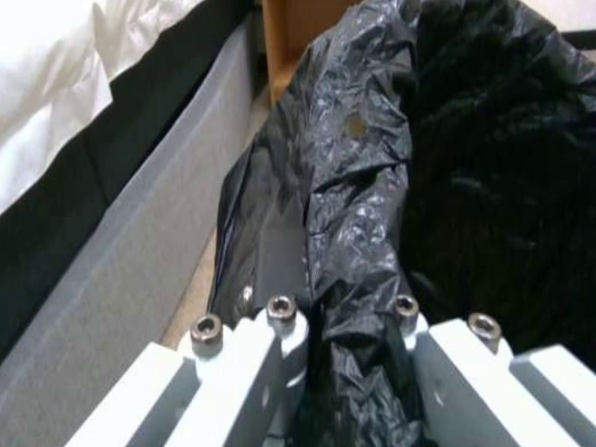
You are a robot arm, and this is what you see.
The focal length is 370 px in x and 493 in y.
What's the camera depth reading for pixel (509,286) (cm)? Round it. Reply in plain English.
Answer: Close to 23 centimetres.
Which is the closer of the two, pixel (472,19) or pixel (43,433)? Reply in plain English.
Answer: Pixel (472,19) is nearer.
What's the camera depth reading for pixel (57,141) (cm)? Round it. Reply in plain English.
Answer: Depth: 36 centimetres.
